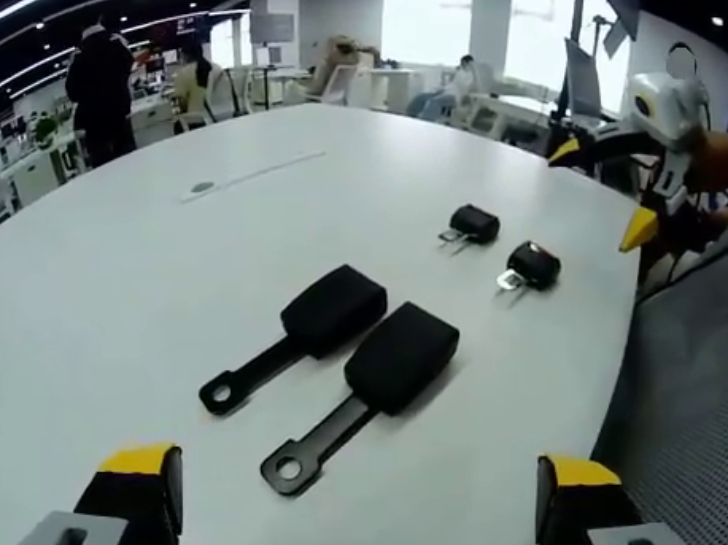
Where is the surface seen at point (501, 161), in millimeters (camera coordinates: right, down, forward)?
(286, -234, 639)

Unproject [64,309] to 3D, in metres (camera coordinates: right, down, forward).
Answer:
(-0.333, 0.034, 0.264)

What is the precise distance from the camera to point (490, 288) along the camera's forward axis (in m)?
0.316

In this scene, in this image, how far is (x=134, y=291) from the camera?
0.960ft

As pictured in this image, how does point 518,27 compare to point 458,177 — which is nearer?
point 458,177

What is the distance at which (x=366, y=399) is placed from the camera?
0.681 ft

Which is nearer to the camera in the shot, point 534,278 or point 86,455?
point 86,455

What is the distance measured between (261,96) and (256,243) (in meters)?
3.392

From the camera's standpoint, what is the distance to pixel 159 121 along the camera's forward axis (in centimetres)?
238.9

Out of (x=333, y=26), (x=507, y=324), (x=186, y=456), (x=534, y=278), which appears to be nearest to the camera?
(x=186, y=456)

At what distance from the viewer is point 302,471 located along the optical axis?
0.171 meters

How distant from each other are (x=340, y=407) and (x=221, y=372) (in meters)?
0.091

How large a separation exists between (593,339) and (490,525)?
0.204m

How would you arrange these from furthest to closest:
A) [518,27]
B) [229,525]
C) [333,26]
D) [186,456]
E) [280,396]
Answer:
[333,26] > [518,27] > [280,396] > [186,456] > [229,525]

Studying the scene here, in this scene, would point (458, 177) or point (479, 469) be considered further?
point (458, 177)

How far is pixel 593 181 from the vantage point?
629 mm

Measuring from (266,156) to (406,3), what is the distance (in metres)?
4.421

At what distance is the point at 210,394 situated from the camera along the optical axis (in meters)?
0.206

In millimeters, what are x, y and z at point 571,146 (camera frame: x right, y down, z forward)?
(234, -145, 312)

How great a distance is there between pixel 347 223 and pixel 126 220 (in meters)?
0.338

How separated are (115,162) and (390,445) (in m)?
0.886

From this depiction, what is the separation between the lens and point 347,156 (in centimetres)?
59.1

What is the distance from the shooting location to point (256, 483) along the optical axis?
0.166 meters
